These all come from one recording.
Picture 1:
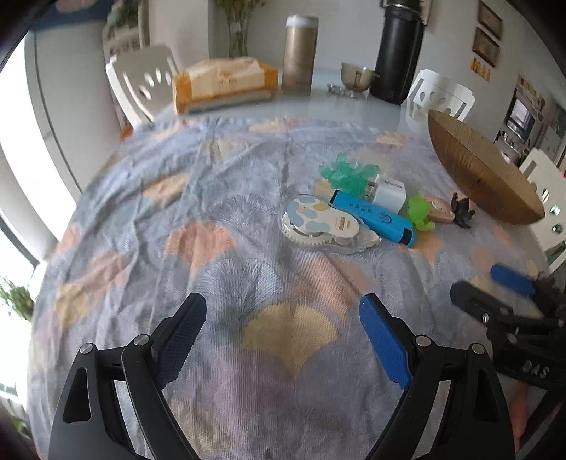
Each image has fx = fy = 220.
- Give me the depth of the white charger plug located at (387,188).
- The white charger plug located at (387,188) is at a depth of 17.2cm.
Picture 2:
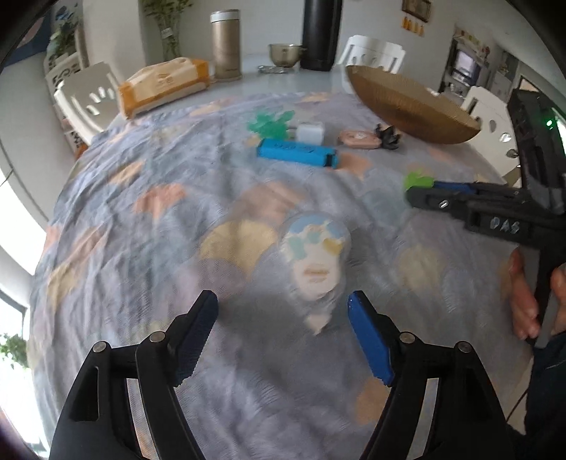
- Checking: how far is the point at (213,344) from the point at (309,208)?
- The Euclidean distance from the point at (213,344) to the point at (309,208) measures 12.2cm.
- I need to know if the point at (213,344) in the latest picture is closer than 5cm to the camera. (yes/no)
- No.
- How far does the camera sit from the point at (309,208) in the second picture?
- By my estimate, the point at (309,208) in the second picture is 17.2cm from the camera.
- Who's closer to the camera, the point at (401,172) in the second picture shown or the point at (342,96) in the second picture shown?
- Weighing the point at (401,172) in the second picture shown against the point at (342,96) in the second picture shown for camera distance, the nearer is the point at (401,172) in the second picture shown.
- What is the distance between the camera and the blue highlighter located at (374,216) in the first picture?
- The depth of the blue highlighter located at (374,216) in the first picture is 16.9cm.
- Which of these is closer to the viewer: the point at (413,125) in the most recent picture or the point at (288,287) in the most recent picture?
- Of the point at (288,287) in the most recent picture and the point at (413,125) in the most recent picture, the one nearer the lens is the point at (288,287) in the most recent picture.
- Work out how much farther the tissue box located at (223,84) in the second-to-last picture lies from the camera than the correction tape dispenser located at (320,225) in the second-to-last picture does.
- The difference in camera distance, the tissue box located at (223,84) in the second-to-last picture minus the correction tape dispenser located at (320,225) in the second-to-last picture, is 15.0cm.
